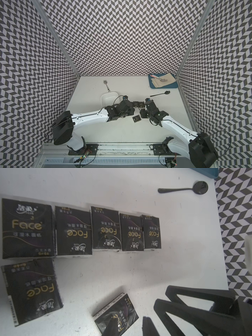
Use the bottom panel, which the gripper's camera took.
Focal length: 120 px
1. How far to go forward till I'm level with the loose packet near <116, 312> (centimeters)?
6.3
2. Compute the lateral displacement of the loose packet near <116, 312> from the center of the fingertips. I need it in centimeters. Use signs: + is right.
-0.6
